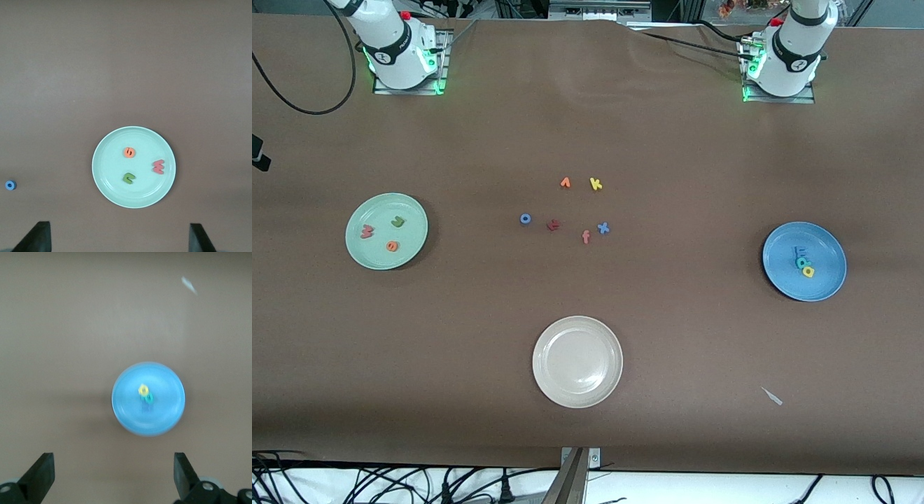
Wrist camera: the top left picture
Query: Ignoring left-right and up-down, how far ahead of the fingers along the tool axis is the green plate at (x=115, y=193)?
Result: That'd be 41.0 cm.
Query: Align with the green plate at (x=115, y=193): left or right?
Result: Left.
